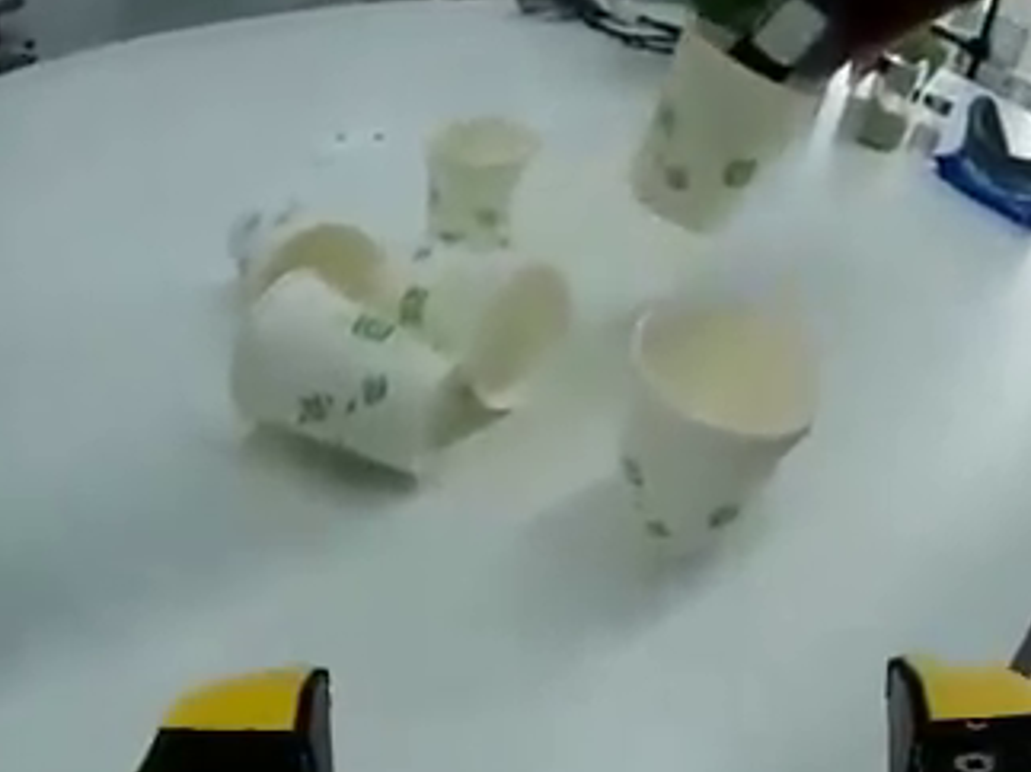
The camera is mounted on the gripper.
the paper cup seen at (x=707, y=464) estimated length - 0.093m
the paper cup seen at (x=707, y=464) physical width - 0.059m
